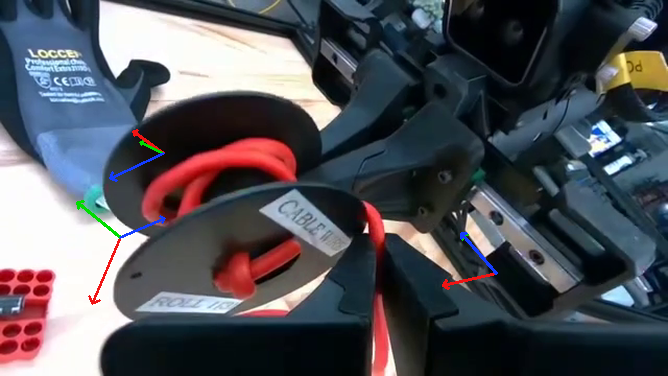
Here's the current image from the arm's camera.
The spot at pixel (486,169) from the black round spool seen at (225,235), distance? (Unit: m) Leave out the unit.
0.105
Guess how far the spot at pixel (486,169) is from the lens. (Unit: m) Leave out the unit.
0.138
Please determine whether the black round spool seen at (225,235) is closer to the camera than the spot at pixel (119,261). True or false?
true
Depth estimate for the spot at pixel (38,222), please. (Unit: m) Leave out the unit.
0.216
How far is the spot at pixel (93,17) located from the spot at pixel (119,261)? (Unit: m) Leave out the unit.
0.213
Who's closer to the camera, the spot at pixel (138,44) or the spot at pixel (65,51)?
spot at pixel (65,51)
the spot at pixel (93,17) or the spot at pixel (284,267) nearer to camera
spot at pixel (284,267)
